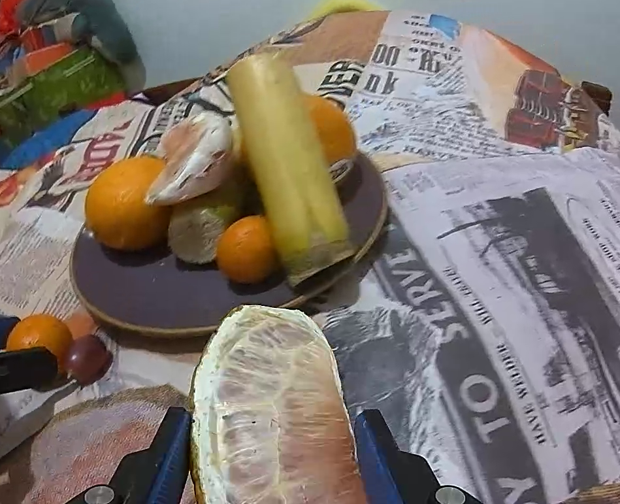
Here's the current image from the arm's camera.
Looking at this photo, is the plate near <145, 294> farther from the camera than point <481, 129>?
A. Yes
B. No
B.
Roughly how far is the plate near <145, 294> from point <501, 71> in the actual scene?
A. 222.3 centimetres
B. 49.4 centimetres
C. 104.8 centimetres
B.
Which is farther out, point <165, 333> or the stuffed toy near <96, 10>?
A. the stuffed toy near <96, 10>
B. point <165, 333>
A.
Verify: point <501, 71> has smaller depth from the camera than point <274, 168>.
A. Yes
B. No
B.
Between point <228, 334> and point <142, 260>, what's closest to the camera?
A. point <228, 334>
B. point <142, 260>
A.
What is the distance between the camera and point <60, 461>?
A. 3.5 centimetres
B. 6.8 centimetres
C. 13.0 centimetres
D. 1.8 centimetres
C.
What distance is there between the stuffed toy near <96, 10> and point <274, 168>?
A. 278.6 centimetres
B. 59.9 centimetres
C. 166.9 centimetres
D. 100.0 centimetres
C.
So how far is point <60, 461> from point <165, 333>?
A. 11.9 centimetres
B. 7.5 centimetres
B.
